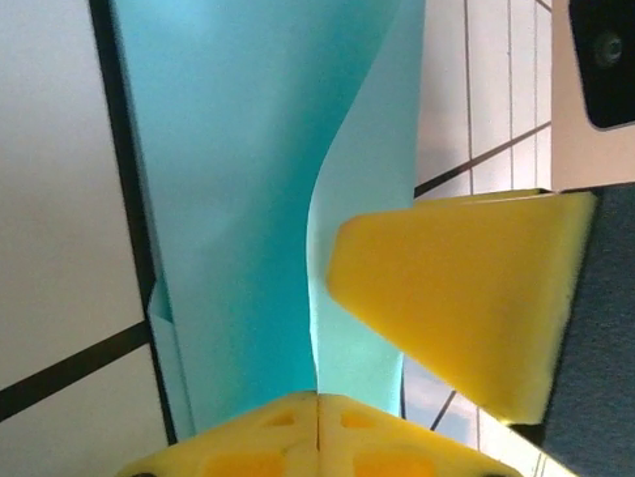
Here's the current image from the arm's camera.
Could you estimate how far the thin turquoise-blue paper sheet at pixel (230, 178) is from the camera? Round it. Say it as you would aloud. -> four inches
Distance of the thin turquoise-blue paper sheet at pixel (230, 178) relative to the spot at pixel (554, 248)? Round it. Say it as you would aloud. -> two inches
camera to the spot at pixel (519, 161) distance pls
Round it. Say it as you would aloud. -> fourteen inches
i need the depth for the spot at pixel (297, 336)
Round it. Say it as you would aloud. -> five inches
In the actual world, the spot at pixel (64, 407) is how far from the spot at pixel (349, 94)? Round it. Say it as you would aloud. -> four inches
